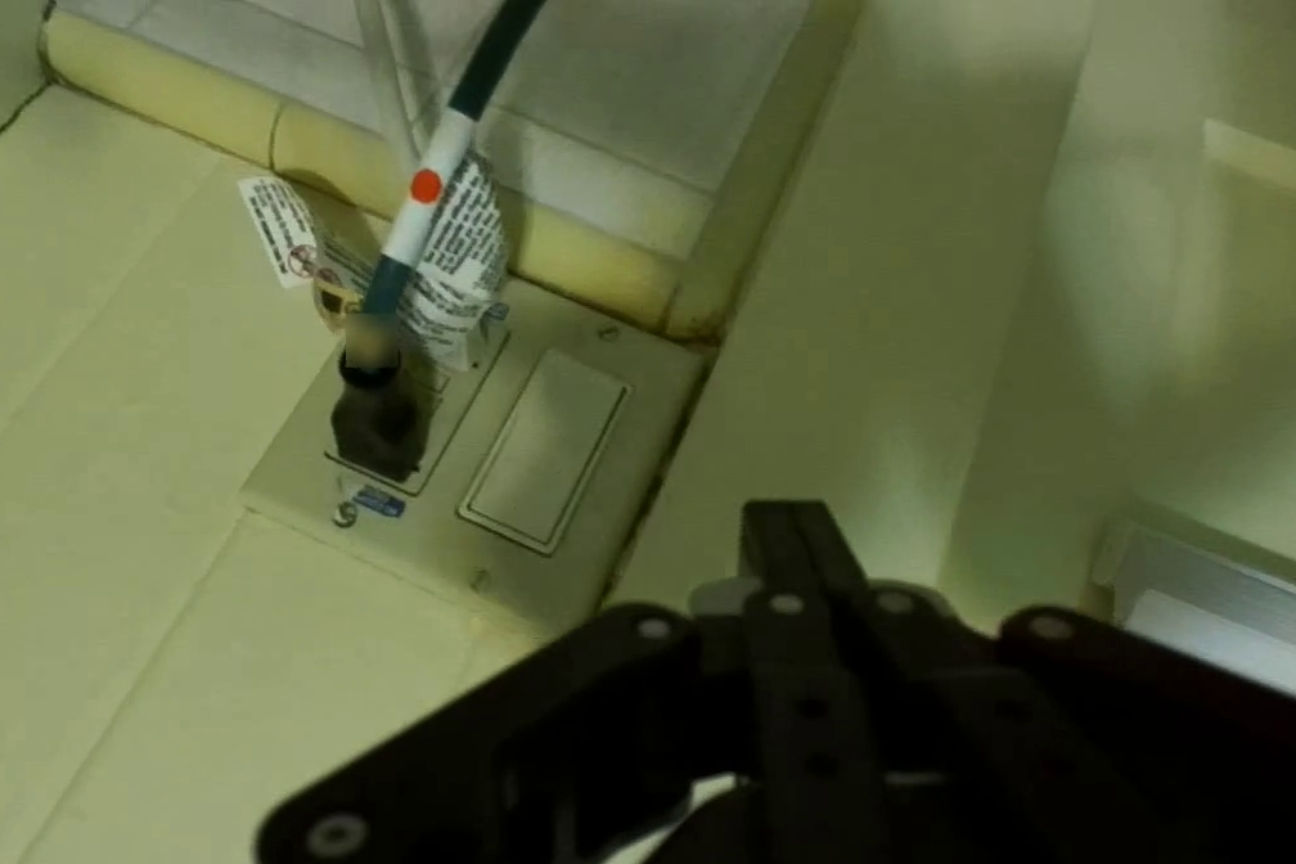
**For this photo, is the outlet or the printed paper tag closer to the camera?**
The printed paper tag

**How far from the camera would you say the wall plate is?**
Around 11.6 inches

**how wide would u say the broad rocker switch is**
Around 1.3 inches

**Find the distance between the black plug and the camera.**
Around 10.6 inches

